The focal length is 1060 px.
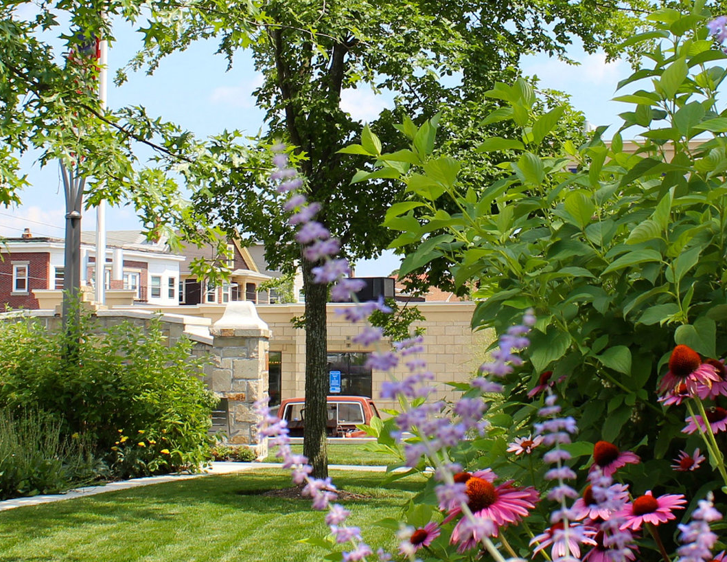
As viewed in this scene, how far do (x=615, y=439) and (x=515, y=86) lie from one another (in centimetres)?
77

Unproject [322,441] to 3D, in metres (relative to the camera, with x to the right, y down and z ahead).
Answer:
(-0.43, 1.82, 12.55)

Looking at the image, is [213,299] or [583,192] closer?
[583,192]

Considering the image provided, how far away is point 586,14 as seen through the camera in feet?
41.2

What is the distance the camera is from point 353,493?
481 inches

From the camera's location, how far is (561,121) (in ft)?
9.43

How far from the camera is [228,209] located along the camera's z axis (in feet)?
41.1

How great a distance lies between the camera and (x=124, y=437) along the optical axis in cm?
1478

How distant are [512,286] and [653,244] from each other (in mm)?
350

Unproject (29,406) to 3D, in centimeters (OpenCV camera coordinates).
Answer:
(-422, 157, 1446)

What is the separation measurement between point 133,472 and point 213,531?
521 centimetres

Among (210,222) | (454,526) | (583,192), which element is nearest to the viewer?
(454,526)

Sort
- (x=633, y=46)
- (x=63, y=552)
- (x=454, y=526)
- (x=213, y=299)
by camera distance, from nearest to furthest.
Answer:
(x=454, y=526) → (x=633, y=46) → (x=63, y=552) → (x=213, y=299)

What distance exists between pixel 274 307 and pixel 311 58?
2354 cm

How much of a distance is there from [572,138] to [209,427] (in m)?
13.5

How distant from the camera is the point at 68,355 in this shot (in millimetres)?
15031

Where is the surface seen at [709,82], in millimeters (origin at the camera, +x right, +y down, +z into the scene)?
(742, -424, 2182)

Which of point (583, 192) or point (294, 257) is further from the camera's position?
point (294, 257)

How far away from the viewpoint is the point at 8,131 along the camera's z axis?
20.7 feet

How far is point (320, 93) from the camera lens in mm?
12316

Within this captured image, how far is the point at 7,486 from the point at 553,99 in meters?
7.46

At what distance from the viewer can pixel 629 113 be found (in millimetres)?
2271

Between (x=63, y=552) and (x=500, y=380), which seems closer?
(x=500, y=380)
